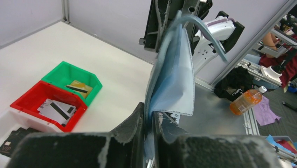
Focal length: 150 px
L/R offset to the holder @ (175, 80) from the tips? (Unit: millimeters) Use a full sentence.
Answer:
The sideways correction needed to align the end effector with the holder @ (175, 80) is 22 mm right.
